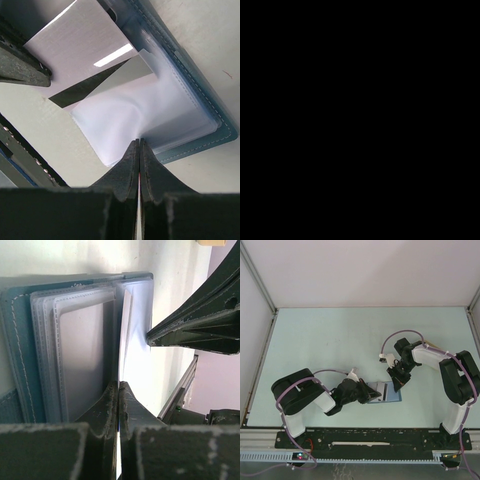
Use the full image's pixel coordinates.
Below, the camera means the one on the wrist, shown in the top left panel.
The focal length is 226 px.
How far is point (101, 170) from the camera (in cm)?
21.5
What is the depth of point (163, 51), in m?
0.110
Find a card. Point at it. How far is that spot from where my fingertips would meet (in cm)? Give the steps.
Where the fingertips would meet: at (139, 144), depth ≈ 14.9 cm
Card: at (75, 43), depth ≈ 11.9 cm
Forward = object depth - fingertip depth = 11.9 - 14.9 = -3.0 cm
Right of the fingertips ≈ -3.4 cm
Down from the fingertips ≈ -5.7 cm
Straight-line distance = √(forward² + right² + down²) = √((-3.0)² + (-3.4)² + (-5.7)²) = 7.3 cm
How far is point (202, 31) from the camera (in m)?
0.102
